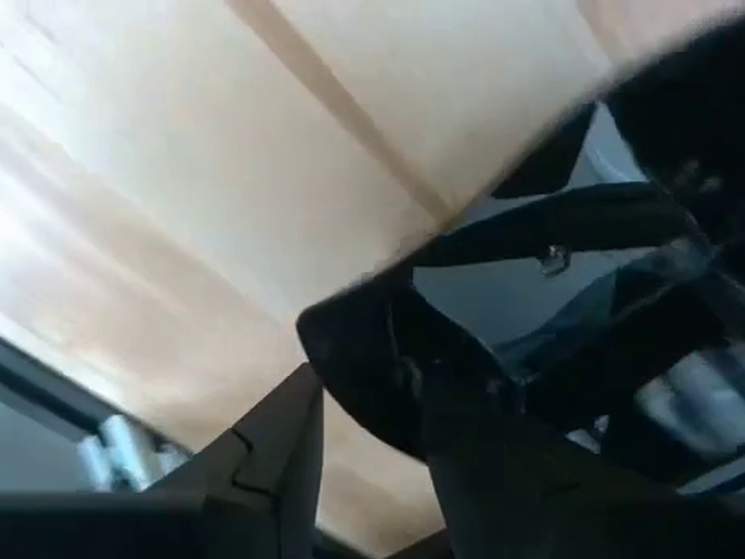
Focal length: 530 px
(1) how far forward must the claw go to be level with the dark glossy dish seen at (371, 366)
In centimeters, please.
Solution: 1.6 cm
